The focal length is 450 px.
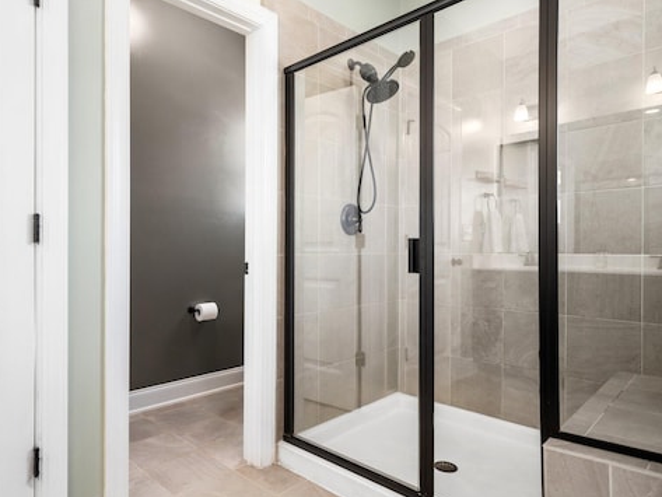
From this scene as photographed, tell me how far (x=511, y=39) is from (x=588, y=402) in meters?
1.26

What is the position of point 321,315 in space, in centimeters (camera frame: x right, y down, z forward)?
(-5, 33, 220)

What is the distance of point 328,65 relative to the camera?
210 centimetres

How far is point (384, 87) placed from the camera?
2.04m

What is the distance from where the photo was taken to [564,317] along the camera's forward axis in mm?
1340

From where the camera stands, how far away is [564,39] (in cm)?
136

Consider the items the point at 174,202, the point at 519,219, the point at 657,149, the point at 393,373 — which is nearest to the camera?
the point at 657,149

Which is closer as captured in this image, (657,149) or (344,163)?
(657,149)

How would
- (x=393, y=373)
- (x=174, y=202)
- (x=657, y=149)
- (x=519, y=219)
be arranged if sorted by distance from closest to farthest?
(x=657, y=149), (x=519, y=219), (x=393, y=373), (x=174, y=202)

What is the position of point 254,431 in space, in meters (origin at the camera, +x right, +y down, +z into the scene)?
(-0.36, 0.86, 2.06)

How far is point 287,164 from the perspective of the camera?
2.15 m

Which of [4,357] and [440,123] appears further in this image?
[440,123]

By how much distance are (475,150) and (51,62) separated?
162 centimetres

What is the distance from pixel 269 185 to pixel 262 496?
1.34 m

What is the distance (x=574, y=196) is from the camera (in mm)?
1360

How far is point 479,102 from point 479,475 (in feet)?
4.97

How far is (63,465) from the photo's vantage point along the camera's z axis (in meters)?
1.40

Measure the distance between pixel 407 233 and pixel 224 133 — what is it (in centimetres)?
187

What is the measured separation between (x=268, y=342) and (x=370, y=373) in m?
0.57

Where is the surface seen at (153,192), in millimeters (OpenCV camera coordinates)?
(-1151, -360, 2818)

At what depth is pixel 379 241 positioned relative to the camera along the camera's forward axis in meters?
2.21

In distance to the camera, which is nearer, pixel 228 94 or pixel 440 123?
pixel 440 123

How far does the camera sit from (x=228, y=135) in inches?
127
